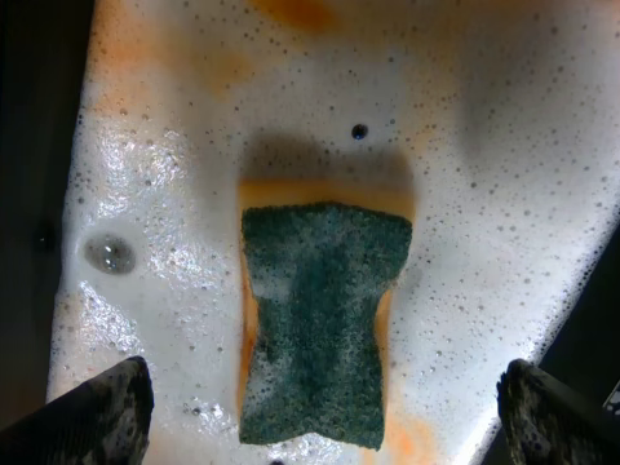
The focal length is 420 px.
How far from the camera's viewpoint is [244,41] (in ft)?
0.40

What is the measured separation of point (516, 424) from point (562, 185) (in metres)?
0.09

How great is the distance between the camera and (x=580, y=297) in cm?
15.1

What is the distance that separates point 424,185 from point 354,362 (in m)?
0.06

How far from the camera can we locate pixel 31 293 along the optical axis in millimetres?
156

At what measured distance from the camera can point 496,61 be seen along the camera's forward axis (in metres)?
0.12

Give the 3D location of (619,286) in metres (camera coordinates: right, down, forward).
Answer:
(0.115, 0.020, 0.150)

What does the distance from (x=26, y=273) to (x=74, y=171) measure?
0.04 meters

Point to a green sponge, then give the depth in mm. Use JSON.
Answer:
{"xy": [323, 322], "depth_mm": 133}

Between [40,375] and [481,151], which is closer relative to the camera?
[481,151]

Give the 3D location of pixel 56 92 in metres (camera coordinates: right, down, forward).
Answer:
(-0.078, -0.043, 0.131)

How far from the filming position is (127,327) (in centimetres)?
15.8

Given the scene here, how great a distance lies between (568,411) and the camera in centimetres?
6.9

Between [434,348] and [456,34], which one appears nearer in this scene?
[456,34]

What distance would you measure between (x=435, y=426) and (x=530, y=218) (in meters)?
0.10

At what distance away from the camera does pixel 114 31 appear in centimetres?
12.4

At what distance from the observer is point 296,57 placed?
0.408 ft
